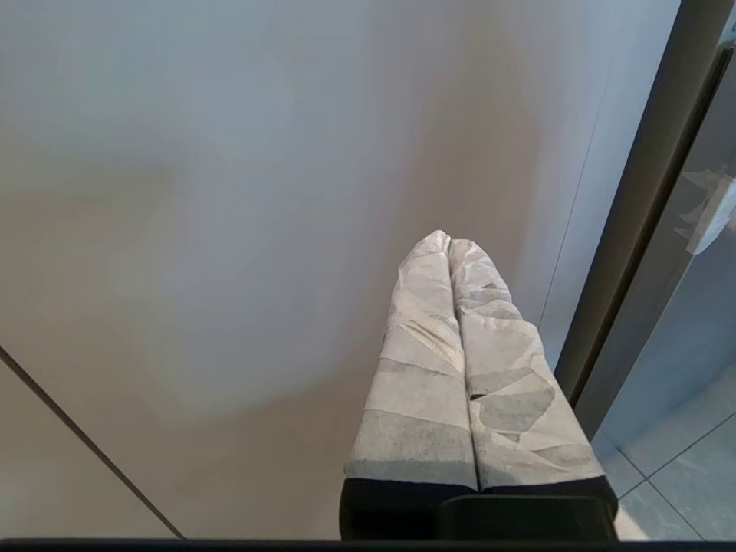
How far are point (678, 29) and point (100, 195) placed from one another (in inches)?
19.03

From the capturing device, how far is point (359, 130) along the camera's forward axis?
32.1 cm

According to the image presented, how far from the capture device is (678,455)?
0.966m

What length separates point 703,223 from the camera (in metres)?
0.484

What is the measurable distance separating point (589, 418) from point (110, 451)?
0.709 metres

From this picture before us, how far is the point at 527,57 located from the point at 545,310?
36.4 centimetres

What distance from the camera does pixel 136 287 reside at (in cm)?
31.8

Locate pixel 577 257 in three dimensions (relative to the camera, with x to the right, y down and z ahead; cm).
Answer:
(25.3, -2.2, 58.4)

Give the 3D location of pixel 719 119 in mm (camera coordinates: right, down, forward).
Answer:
(327, -146, 438)

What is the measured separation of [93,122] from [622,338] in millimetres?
659

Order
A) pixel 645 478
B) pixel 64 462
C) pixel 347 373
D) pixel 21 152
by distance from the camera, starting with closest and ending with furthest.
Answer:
pixel 21 152 → pixel 64 462 → pixel 347 373 → pixel 645 478

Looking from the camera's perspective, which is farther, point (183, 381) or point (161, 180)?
point (183, 381)

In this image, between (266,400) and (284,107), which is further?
(266,400)

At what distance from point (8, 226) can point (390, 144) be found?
0.220 meters

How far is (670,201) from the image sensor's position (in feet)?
1.698

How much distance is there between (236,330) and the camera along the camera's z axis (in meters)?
0.382

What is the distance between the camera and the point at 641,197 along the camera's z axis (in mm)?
545

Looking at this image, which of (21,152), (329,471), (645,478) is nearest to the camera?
(21,152)

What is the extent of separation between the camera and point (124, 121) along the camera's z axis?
255mm

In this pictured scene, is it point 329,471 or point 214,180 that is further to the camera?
point 329,471

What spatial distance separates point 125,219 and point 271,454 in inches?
12.65

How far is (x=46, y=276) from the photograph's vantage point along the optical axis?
11.30 inches

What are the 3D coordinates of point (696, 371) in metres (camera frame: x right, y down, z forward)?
(0.626, 0.182, 0.899)
